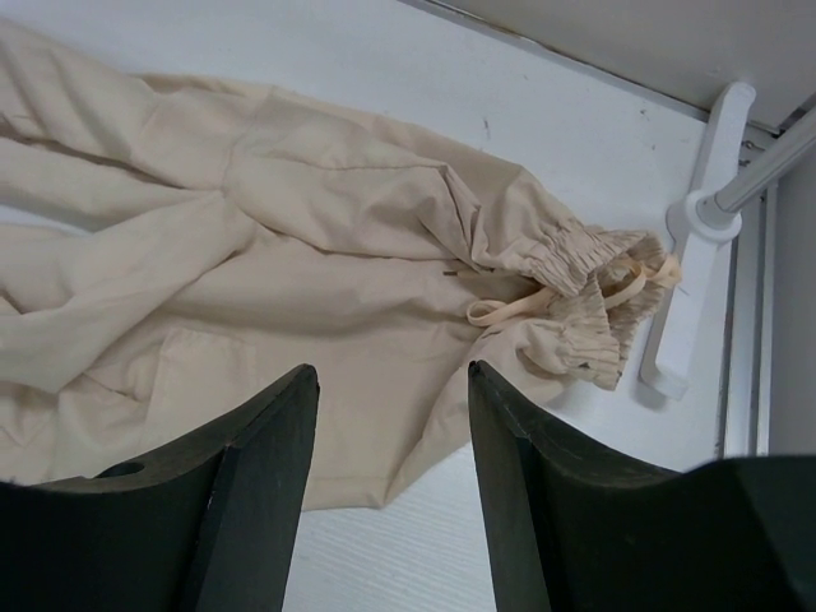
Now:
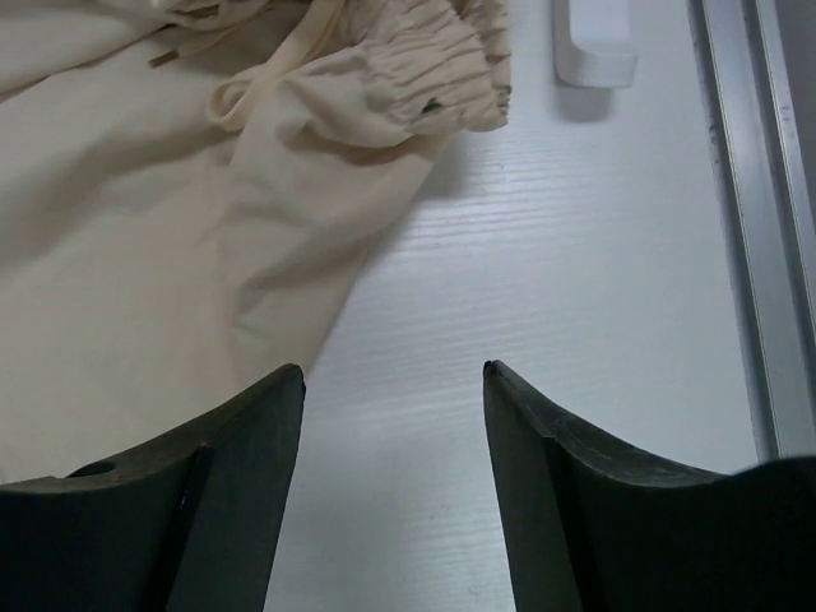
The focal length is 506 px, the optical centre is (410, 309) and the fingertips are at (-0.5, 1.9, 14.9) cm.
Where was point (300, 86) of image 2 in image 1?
[531, 328]
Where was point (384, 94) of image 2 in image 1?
[566, 350]
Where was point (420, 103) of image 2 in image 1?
[579, 361]
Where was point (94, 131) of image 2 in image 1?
[404, 292]
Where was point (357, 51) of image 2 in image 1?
[561, 325]
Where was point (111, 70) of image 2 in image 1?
[423, 267]
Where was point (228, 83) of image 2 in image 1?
[483, 303]
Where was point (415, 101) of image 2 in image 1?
[577, 359]
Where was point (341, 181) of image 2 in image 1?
[521, 378]
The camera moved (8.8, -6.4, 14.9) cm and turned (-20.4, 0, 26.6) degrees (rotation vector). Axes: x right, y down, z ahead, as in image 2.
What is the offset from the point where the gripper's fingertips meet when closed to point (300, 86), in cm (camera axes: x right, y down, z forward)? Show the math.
In image 1: (531, 328)
Lens distortion: small
With the camera's turn undone = (531, 328) rotated by (20.4, 0, -26.6) degrees = (492, 87)
Parallax in x = 492 - 300 = 192 px
Pixels from centre = 492 - 410 = 82 px
Depth = (focal length * move right - pixels from centre * move ahead) / parallax = (506 * 8.8 - 82 * 14.9) / 192 = (4452.8 - 1221.8) / 192 = 3231 / 192 = 16.8 cm
Right of the camera = (x - centre x) * depth / focal length = (300 - 410) * 16.8 / 506 = -3.7 cm
Down from the camera = (y - centre y) * depth / focal length = (86 - 309) * 16.8 / 506 = -7.4 cm
Offset = (right, down, depth) - fingertips = (-3.7, -7.4, 16.8) - (-0.5, 1.9, 14.9) = (-3.2, -9.3, 1.9) cm
Between the fingers? no
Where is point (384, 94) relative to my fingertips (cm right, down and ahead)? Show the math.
In image 1: (566, 350)
Lens distortion: small
With the camera's turn undone = (566, 350) rotated by (20.4, 0, -26.6) degrees = (534, 92)
Parallax in x = 534 - 384 = 150 px
Pixels from centre = 534 - 410 = 124 px
Depth = (focal length * move right - pixels from centre * move ahead) / parallax = (506 * 8.8 - 124 * 14.9) / 150 = (4452.8 - 1847.6) / 150 = 2605.2 / 150 = 17.4 cm
Right of the camera = (x - centre x) * depth / focal length = (384 - 410) * 17.4 / 506 = -0.9 cm
Down from the camera = (y - centre y) * depth / focal length = (94 - 309) * 17.4 / 506 = -7.4 cm
Offset = (right, down, depth) - fingertips = (-0.9, -7.4, 17.4) - (-0.5, 1.9, 14.9) = (-0.4, -9.3, 2.5) cm
Between the fingers? no
